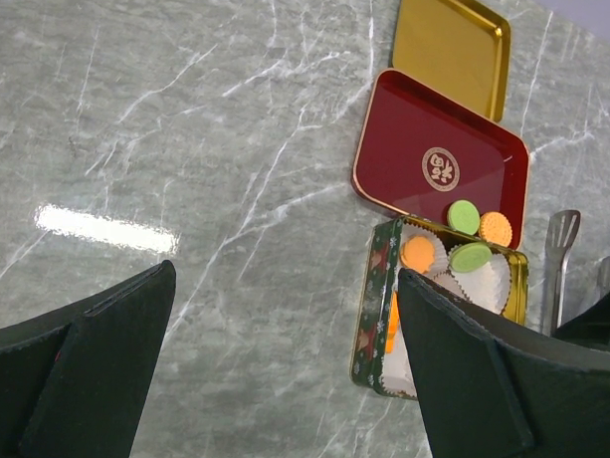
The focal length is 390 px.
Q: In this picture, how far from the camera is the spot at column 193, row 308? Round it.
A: About 34 centimeters
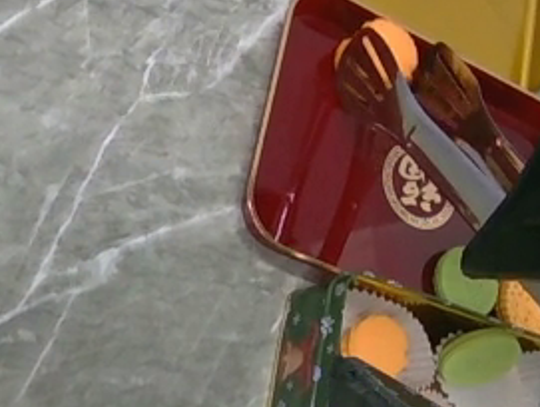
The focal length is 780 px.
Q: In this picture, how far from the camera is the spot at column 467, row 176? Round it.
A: About 40 centimeters
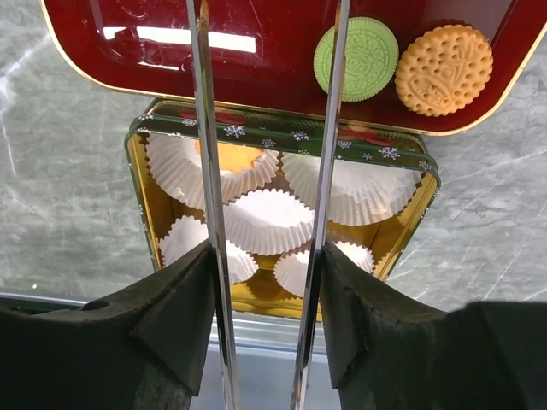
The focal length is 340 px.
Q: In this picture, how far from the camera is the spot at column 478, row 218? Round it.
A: About 26 centimeters
